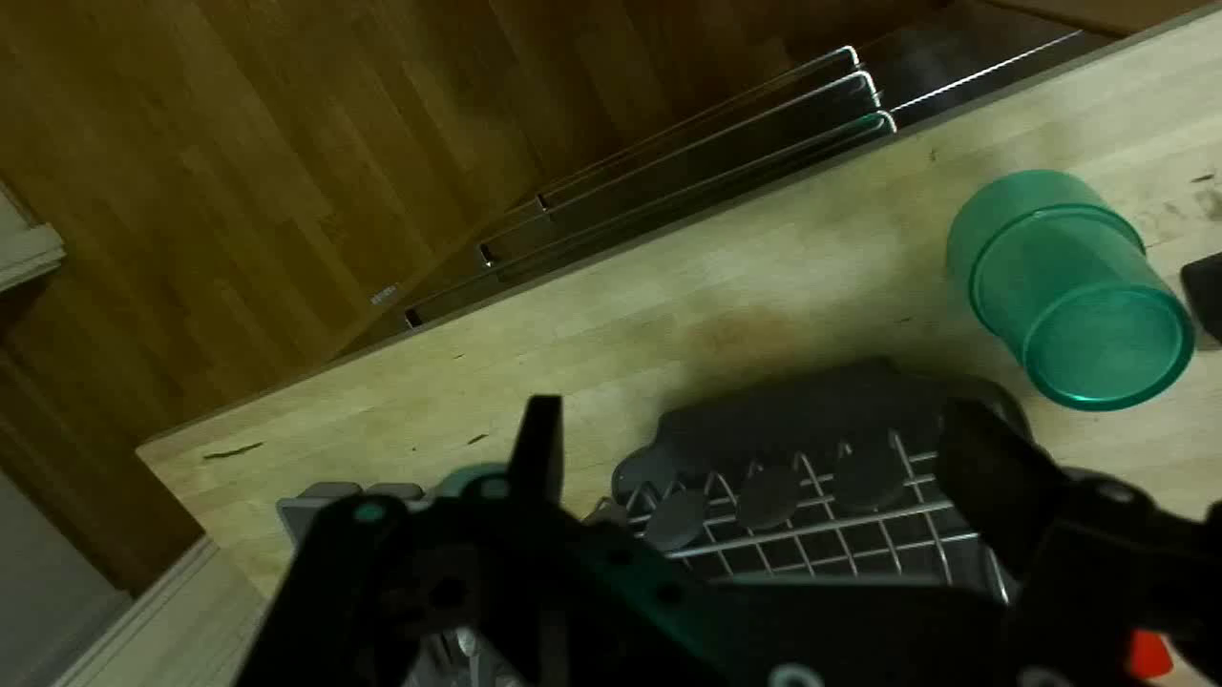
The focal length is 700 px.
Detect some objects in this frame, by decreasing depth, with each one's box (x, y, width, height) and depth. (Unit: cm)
metal wire rack: [624, 430, 391, 173], 48.5 cm
black plastic object: [611, 358, 418, 146], 47.7 cm
black plastic object: [644, 489, 62, 63], 44.0 cm
black plastic object: [737, 466, 63, 64], 41.9 cm
black plastic object: [832, 432, 75, 79], 39.0 cm
green plastic cup: [947, 170, 246, 240], 34.5 cm

